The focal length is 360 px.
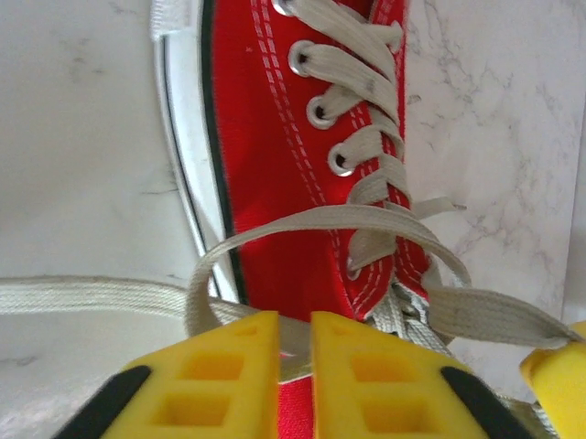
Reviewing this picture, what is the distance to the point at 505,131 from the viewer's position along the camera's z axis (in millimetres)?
299

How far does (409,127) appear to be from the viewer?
204 mm

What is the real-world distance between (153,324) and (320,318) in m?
0.062

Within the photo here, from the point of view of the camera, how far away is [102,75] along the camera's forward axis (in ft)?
0.329

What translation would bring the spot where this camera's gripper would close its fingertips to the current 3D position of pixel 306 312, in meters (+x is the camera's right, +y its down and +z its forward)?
(0.003, -0.002, 0.010)

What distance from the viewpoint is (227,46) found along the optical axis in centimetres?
9.3

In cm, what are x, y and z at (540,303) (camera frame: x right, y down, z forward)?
(29.5, 10.1, 42.0)

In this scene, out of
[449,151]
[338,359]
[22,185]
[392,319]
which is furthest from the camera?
[449,151]

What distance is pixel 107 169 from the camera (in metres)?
0.104

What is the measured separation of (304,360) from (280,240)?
3.2 cm

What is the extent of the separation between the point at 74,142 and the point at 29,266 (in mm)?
35

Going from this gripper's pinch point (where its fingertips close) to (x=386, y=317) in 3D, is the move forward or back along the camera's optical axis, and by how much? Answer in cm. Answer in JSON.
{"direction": "forward", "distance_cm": 2.0}

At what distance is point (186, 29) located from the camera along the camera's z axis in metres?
0.094

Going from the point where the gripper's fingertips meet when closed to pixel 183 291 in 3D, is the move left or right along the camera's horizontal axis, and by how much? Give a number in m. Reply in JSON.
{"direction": "left", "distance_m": 0.038}

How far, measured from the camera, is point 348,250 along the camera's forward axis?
109 millimetres

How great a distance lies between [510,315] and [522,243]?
1.030ft

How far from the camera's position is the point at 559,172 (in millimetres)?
424

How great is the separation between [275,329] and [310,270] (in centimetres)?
2.7

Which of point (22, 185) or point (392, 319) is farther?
point (392, 319)

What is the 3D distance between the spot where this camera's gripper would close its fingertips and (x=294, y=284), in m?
0.013

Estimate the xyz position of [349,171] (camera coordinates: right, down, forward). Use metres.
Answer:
(0.017, -0.014, 0.108)

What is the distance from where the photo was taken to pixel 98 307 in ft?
0.346

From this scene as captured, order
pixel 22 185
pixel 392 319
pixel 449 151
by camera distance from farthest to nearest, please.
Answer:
pixel 449 151, pixel 392 319, pixel 22 185

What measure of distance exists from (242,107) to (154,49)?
3.8 cm

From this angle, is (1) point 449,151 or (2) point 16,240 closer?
(2) point 16,240

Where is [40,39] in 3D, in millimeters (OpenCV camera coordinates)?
(-64, -45, 90)

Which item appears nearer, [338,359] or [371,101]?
[338,359]
